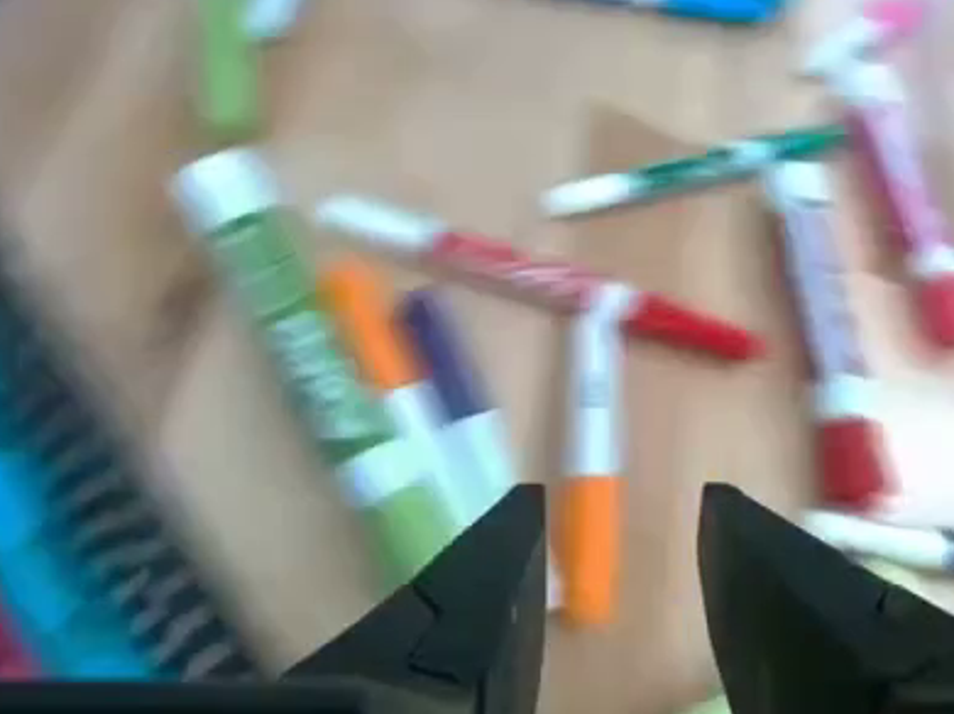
which way does the green marker seen at column 666, row 179 need to move to get to the pink marker seen at column 869, row 86? left or right? Format: JSON
Answer: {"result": "right"}
Across the image, toward the pink marker seen at column 869, row 86, which way does the orange marker seen at column 590, row 504 need to go? Left or right? Format: JSON
Answer: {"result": "right"}
From the camera's point of view, does the pink marker seen at column 869, row 86 need to move closer or farther to get to the orange marker seen at column 590, row 504? Format: JSON
Answer: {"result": "closer"}
Going by the picture alone, is the orange marker seen at column 590, row 504 up or down from the green marker seen at column 666, row 179? One word. Format: JSON
Answer: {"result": "down"}
Which is it in the photo: is the pink marker seen at column 869, row 86 up or down from the orange marker seen at column 590, row 504? Format: JSON
Answer: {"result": "up"}
fingertips past the green marker seen at column 666, row 179 after moving the gripper 20 centimeters forward? Format: JSON
Answer: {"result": true}
